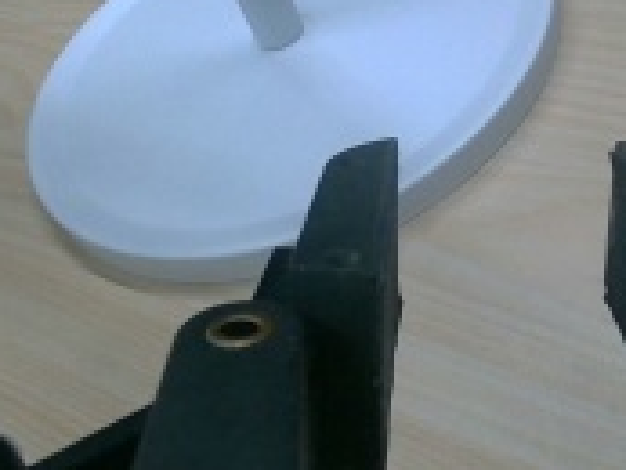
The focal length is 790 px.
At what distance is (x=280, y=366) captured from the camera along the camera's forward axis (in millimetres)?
68

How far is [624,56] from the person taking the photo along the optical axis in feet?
0.803

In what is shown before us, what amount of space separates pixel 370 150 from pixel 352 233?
3.2 cm

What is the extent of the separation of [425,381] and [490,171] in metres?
0.070

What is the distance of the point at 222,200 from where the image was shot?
0.848 ft

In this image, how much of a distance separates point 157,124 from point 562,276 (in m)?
0.160

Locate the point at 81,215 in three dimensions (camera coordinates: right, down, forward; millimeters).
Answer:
(-76, -8, 278)

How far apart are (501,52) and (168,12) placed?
0.514 feet

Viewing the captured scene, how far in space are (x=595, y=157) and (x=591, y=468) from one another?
0.093m

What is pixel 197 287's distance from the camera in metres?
0.255

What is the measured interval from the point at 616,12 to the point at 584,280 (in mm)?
111

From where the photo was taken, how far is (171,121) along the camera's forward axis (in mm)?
295

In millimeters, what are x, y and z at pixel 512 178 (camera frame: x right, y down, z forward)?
(61, -17, 233)

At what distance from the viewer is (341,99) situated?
10.49 inches

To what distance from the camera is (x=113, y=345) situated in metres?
0.253

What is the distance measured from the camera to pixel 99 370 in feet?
0.818

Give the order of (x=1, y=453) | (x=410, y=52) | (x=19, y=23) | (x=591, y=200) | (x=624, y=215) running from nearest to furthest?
1. (x=1, y=453)
2. (x=624, y=215)
3. (x=591, y=200)
4. (x=410, y=52)
5. (x=19, y=23)

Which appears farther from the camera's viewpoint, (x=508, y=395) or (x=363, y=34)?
(x=363, y=34)

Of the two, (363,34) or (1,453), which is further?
(363,34)

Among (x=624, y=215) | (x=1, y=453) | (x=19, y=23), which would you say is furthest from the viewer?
(x=19, y=23)

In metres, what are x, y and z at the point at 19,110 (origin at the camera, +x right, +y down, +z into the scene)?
(-0.123, -0.055, 0.356)

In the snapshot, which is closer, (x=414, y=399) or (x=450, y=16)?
(x=414, y=399)

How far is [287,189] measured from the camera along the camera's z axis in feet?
0.821
